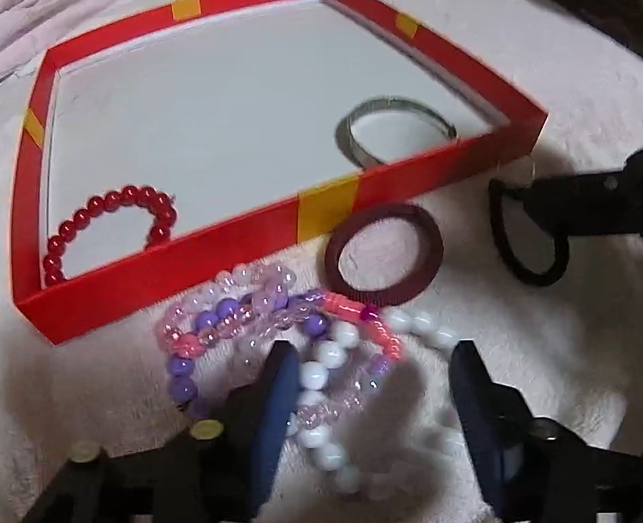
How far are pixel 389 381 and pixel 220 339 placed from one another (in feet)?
0.203

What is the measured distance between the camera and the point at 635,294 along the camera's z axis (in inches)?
6.10

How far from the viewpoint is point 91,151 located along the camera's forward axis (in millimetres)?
209

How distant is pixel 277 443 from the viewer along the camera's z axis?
0.093 m

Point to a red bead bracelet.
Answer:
(113, 221)

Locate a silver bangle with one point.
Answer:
(393, 133)

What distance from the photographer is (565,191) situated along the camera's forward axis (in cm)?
13.4

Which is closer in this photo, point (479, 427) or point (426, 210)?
point (479, 427)

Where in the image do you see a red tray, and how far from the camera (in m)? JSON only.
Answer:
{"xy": [208, 261], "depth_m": 0.152}

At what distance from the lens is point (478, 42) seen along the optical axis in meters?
0.321

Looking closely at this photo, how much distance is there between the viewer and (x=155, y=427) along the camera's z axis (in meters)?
0.127

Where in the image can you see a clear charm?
(533,169)

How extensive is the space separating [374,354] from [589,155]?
20.2cm

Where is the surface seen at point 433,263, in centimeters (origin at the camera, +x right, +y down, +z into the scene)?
(4.5, 0.1, 16.4)

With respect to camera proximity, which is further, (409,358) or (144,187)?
(144,187)

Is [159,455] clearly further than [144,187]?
No

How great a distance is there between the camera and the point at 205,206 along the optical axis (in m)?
0.181

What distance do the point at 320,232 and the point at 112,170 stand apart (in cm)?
11.9

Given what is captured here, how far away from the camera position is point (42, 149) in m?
0.204

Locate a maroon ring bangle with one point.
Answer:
(384,263)

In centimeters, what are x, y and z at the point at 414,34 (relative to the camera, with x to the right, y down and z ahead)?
(6.4, -16.5, 26.4)

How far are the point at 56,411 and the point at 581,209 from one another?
0.211 metres
